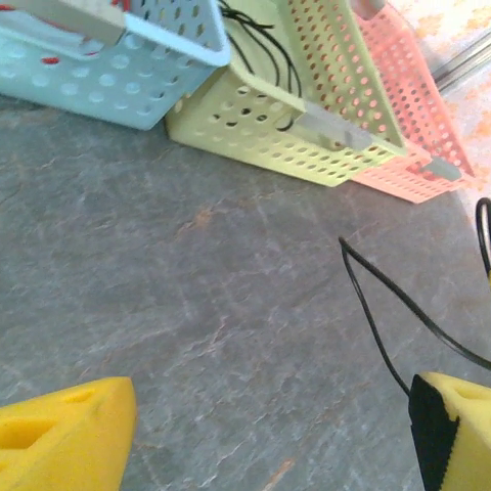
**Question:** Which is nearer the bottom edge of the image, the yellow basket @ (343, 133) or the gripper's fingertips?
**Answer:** The gripper's fingertips

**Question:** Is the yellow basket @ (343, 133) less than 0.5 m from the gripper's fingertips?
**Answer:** Yes

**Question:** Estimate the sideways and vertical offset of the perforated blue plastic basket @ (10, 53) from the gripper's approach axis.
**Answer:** 0.123 m to the left and 0.072 m up

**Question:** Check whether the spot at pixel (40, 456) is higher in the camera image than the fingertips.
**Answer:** No

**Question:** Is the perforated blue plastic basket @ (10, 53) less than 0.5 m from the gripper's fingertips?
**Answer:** Yes

